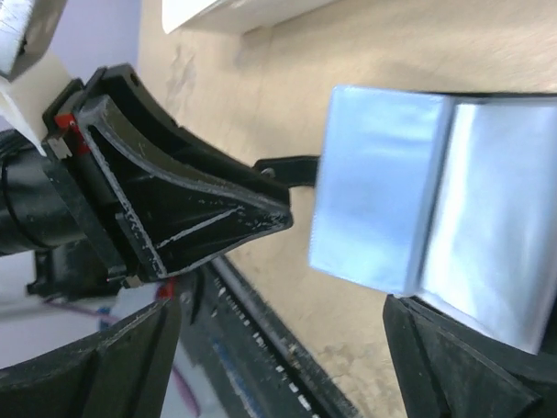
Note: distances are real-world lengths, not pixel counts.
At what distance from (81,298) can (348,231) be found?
327 millimetres

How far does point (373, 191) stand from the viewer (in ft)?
0.631

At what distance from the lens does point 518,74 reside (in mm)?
160

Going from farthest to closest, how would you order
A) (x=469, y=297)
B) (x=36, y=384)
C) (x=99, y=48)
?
(x=99, y=48), (x=469, y=297), (x=36, y=384)

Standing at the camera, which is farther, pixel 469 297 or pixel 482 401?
pixel 469 297

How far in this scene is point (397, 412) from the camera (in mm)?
219

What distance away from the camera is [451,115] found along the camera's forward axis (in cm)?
17.7

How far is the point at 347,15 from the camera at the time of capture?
0.792 ft

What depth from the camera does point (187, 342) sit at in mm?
473

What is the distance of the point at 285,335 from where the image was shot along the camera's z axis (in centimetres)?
31.0

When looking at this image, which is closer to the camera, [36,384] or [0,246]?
[36,384]

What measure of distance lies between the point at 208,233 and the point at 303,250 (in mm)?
87

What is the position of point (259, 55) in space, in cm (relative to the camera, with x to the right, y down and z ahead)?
(-1.6, -12.5, 32.7)

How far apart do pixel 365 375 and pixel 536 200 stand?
147mm

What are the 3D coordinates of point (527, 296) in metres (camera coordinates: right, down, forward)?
(0.093, 0.033, 0.146)

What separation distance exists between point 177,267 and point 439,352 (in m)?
0.157

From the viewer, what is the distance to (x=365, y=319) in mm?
238

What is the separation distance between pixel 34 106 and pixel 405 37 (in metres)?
0.178

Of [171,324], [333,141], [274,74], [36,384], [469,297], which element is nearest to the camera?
[36,384]

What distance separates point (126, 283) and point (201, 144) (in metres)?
0.086

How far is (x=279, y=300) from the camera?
0.317 m

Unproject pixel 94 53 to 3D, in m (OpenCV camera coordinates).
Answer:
(-0.282, -0.238, 0.622)
